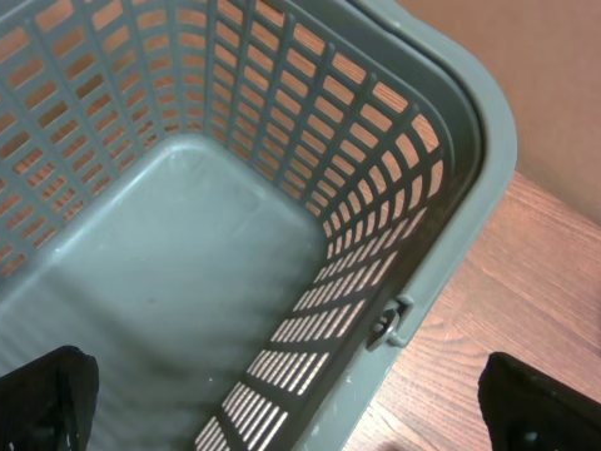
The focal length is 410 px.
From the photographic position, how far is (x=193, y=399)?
39.2cm

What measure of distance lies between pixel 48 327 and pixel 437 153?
38.4 cm

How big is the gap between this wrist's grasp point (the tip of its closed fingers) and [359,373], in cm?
9.0

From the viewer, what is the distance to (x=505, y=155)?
0.214 meters

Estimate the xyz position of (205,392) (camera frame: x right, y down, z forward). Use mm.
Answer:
(-93, 165, 395)

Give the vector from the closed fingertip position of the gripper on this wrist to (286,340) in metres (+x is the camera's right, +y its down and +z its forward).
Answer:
(-0.008, 0.063, 0.248)

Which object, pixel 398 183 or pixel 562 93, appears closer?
pixel 398 183

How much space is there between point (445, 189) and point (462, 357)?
31.5 cm

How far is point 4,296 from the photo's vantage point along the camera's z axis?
378 mm

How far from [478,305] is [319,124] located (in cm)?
30.4

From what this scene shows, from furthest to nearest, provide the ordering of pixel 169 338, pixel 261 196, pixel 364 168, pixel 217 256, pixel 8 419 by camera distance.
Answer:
pixel 261 196 > pixel 217 256 > pixel 169 338 > pixel 364 168 > pixel 8 419

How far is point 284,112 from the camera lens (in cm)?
35.5

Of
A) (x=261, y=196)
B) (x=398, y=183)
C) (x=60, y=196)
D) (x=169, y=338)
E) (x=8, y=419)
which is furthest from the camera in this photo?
(x=261, y=196)

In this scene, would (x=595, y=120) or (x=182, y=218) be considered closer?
(x=182, y=218)

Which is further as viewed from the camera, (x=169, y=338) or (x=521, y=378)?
(x=169, y=338)

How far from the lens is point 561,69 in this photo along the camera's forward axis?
18.68 inches

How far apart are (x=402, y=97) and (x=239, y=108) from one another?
7.58 inches

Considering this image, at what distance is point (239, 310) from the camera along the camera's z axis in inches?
16.81

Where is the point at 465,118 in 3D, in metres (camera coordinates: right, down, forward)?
(0.091, -0.059, 0.229)

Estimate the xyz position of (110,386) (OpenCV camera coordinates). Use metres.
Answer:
(-0.183, 0.155, 0.382)

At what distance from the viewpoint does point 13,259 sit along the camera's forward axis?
36.8 cm

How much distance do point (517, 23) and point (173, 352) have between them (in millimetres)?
520

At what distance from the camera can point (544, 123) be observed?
1.752 ft

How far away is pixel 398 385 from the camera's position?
45.3cm

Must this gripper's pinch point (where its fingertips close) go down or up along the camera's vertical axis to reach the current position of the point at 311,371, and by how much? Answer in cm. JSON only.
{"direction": "down", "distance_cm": 4.7}

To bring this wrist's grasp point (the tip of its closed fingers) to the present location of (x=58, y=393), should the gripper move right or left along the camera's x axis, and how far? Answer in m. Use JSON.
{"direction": "left", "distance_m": 0.046}

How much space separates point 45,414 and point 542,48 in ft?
1.847
